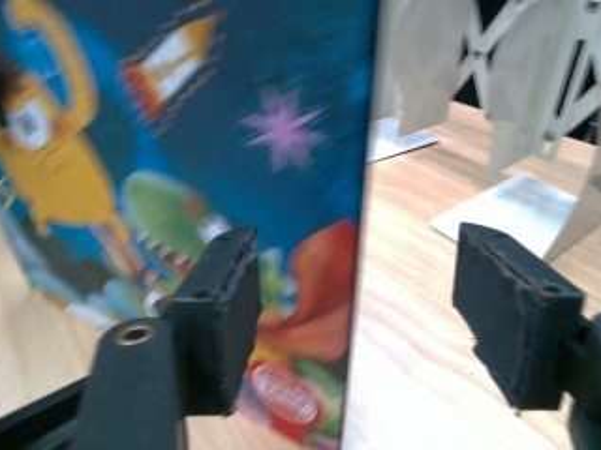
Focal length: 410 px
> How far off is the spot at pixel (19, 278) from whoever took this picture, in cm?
27.6 cm.
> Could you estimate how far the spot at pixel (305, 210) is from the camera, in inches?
4.8 in.
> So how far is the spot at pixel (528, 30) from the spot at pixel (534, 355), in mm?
287 mm.
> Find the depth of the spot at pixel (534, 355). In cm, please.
6.8 cm.
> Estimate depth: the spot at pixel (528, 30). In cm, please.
27.5 cm.
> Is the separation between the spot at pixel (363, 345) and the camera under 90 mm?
No.
